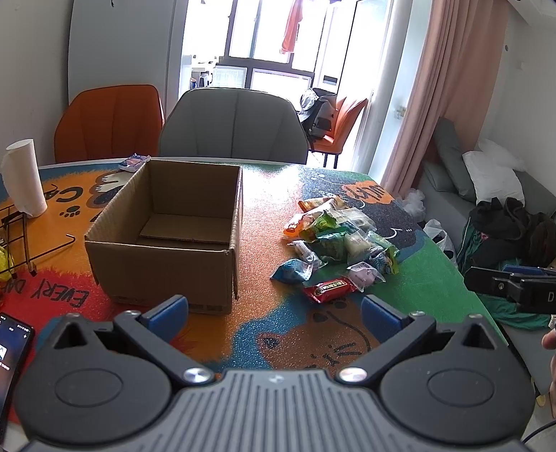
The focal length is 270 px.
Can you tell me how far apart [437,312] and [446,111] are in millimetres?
2195

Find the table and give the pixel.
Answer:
(271,195)

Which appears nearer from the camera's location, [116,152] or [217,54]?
[116,152]

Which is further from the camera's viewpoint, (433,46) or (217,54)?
(217,54)

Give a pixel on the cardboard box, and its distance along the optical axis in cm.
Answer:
(171, 231), 39.0 cm

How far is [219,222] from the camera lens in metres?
0.428

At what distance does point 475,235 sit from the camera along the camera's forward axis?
1414mm

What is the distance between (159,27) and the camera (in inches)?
29.46

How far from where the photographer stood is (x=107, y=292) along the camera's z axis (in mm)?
252

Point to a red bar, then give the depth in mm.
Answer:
(329, 289), 334 mm

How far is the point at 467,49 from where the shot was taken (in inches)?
55.13

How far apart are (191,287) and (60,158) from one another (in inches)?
37.12

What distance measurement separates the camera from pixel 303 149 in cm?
83.0

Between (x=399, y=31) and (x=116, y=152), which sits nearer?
(x=116, y=152)

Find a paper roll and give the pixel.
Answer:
(22, 181)

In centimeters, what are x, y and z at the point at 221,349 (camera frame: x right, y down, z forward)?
(-6.0, 13.1, 25.8)

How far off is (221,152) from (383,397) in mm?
866

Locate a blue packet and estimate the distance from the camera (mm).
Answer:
(293,271), 342 mm

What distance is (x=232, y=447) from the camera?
0.037 meters

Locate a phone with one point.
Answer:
(8, 356)

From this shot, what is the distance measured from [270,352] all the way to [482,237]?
5.679 ft

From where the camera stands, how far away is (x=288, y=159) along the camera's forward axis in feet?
2.759

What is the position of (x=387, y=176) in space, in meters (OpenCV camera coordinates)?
(0.888, -0.409, 2.026)
